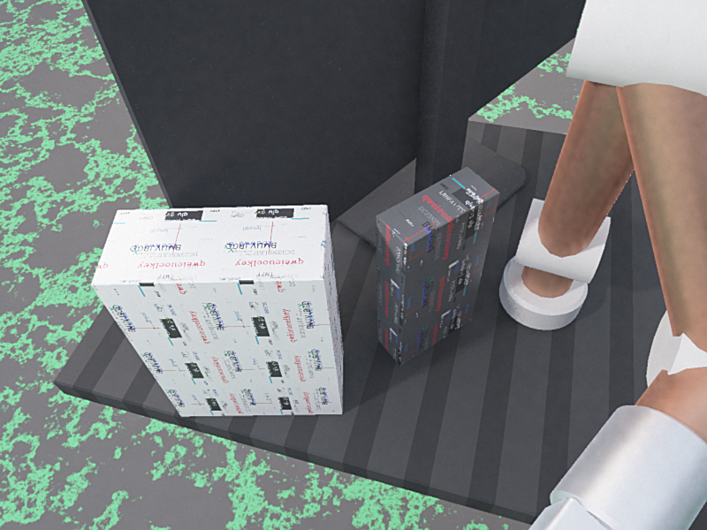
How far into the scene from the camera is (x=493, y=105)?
2.067m

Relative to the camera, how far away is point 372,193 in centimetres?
69.0

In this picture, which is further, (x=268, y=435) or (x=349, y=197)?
(x=349, y=197)

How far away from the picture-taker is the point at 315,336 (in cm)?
41.8

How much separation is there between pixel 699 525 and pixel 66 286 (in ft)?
5.309

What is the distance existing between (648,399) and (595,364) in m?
0.226

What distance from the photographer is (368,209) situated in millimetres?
674

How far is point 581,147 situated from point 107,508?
1.281m

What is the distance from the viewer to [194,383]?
0.478 metres

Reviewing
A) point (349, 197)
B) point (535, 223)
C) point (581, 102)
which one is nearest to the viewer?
point (581, 102)

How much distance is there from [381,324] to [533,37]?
15.86 inches

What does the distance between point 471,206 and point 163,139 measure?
22.6 cm

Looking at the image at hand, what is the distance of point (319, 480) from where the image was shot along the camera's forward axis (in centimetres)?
126.4

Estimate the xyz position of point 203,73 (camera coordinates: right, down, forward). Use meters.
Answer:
(-0.097, -0.124, 0.366)

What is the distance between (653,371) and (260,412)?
0.328m

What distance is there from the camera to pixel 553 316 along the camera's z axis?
0.550 meters

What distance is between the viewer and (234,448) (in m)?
1.318

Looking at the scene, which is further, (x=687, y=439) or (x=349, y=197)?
(x=349, y=197)

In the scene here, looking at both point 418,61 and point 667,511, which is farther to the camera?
point 418,61

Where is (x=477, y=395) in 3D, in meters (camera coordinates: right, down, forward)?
(0.117, 0.123, 0.534)

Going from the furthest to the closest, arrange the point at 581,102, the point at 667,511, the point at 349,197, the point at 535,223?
1. the point at 349,197
2. the point at 535,223
3. the point at 581,102
4. the point at 667,511

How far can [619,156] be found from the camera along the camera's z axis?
0.337m

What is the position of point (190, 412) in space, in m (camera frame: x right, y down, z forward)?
(-0.151, 0.136, 0.524)
